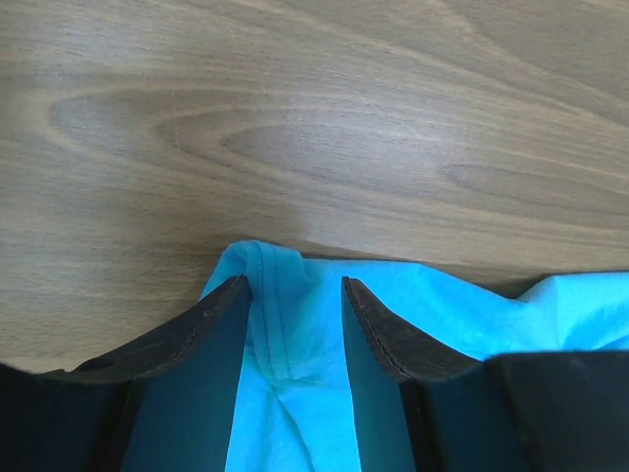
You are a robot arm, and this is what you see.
more remote of the spot at pixel x=408, y=51 and the spot at pixel x=48, y=17:
the spot at pixel x=408, y=51
the spot at pixel x=335, y=272 observed depth:
6.9 inches
measured depth of the spot at pixel x=206, y=94:
5.8 inches
Euclidean the spot at pixel x=206, y=94–the spot at pixel x=350, y=249:
3.4 inches
farther target (the spot at pixel x=125, y=231, the spot at pixel x=350, y=249):
the spot at pixel x=350, y=249
sensor-to-spot at pixel x=275, y=175 distance:
6.4 inches
line length the spot at pixel x=48, y=17 to the spot at pixel x=335, y=272:
5.2 inches
